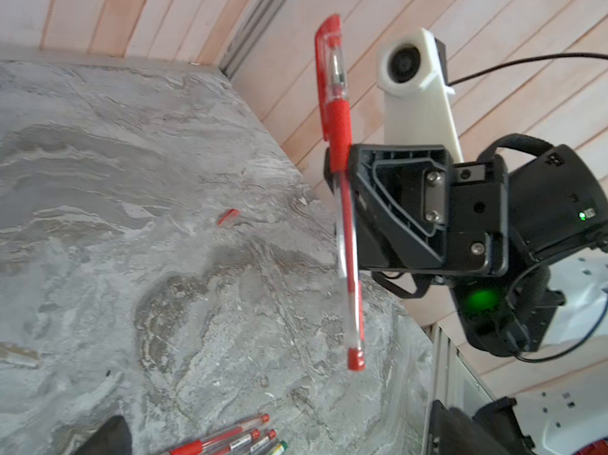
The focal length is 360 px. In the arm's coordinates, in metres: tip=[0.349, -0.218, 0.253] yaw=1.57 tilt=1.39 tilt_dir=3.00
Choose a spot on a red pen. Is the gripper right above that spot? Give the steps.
Red pen: at (332, 77)
Spot straight below the gripper: below the picture
Offset right in the picture ≈ -0.013 m
Offset up in the picture ≈ 0.111 m
Picture right, in the arm's axes = (cos(yaw), sin(yaw)) = (cos(1.57), sin(1.57)) = (0.001, 1.000)
Picture up, in the arm's axes = (-sin(yaw), cos(yaw)) = (-1.000, 0.001)
Move = offset right * picture right + offset up * picture up = -0.013 * (0.001, 1.000) + 0.111 * (-1.000, 0.001) = (-0.111, -0.013) m
Goal = tip + move = (0.349, -0.218) + (-0.111, -0.013) = (0.238, -0.231) m
Distance to move = sqrt((-0.111)^2 + (-0.013)^2) = 0.112 m
Lined up (within 0.02 m)? 0.112 >= 0.02, so no
